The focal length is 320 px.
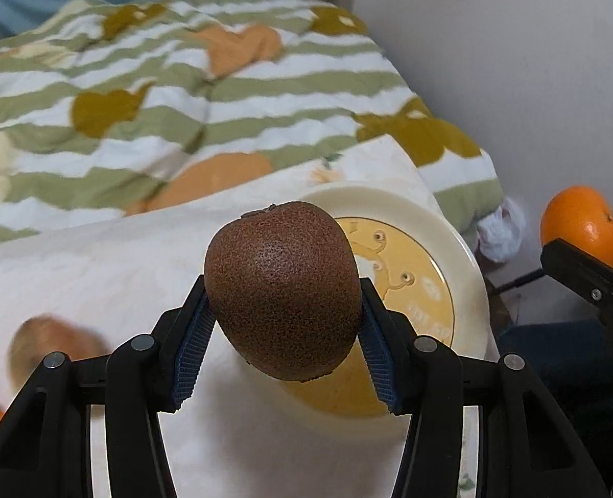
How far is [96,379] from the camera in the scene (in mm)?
64

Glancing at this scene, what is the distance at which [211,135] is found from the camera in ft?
1.733

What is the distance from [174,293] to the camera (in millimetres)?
222

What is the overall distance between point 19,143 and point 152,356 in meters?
0.663

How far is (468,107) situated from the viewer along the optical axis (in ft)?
2.270

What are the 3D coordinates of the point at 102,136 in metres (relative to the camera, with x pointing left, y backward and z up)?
(0.378, -0.466, 0.197)

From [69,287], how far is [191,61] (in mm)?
528

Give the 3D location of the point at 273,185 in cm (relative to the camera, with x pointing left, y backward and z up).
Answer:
(3.1, -29.1, 6.0)

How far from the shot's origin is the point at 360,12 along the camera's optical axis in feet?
3.082

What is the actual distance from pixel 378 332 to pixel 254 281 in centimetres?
3.9

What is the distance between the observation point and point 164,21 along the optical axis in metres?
0.638

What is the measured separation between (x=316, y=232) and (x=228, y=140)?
479 mm

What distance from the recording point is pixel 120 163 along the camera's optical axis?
15.70 inches

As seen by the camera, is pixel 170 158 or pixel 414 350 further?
pixel 170 158

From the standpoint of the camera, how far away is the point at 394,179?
0.293m

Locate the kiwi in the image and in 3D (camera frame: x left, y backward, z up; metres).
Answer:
[283,289], at (0.007, -0.091, -0.012)

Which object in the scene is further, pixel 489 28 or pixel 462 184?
pixel 489 28

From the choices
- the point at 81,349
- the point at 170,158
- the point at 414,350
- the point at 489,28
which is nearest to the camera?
the point at 414,350
